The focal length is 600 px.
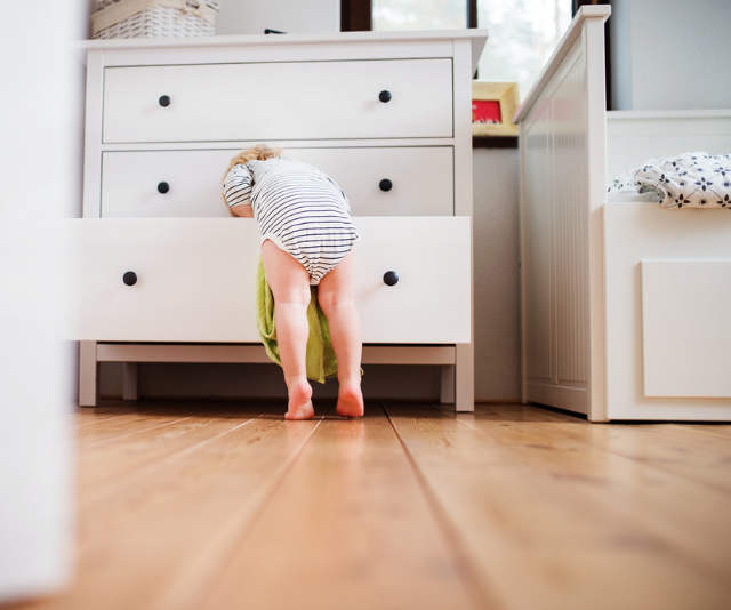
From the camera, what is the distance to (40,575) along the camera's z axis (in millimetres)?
239

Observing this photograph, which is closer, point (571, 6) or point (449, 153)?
point (449, 153)

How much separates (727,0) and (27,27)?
2.21m

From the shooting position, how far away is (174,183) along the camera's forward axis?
4.94 ft

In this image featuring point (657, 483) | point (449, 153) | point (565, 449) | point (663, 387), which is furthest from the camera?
point (449, 153)

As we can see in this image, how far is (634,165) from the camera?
173 centimetres

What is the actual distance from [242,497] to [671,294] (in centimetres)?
94

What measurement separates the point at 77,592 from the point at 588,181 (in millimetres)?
1143

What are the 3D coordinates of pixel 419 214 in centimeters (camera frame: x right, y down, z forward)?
(13, -22, 145)

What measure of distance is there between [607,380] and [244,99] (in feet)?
3.50

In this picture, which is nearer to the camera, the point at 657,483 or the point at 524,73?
the point at 657,483

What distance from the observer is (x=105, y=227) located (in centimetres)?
124

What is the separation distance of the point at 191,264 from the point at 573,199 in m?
0.83

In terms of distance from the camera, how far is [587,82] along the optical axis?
47.0 inches

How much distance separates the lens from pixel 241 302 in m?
1.22

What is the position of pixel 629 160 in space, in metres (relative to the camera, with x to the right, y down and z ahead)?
(0.77, -0.42, 1.73)

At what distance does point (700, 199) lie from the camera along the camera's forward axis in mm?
1104

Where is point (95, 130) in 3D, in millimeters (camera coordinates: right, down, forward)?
(-685, -441, 1510)

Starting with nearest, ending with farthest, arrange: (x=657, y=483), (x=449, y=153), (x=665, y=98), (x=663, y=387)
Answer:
1. (x=657, y=483)
2. (x=663, y=387)
3. (x=449, y=153)
4. (x=665, y=98)

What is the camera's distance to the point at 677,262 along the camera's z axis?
1.11m

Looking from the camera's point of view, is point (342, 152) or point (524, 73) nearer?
point (342, 152)

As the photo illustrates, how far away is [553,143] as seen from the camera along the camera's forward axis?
4.87 ft

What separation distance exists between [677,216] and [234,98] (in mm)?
1047
